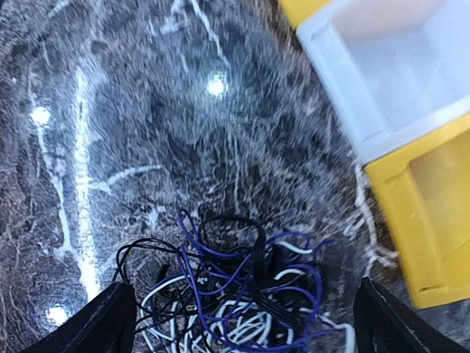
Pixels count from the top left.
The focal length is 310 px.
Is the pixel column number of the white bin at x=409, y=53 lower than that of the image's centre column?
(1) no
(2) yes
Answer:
1
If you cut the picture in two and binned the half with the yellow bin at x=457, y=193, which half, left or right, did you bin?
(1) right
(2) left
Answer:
1
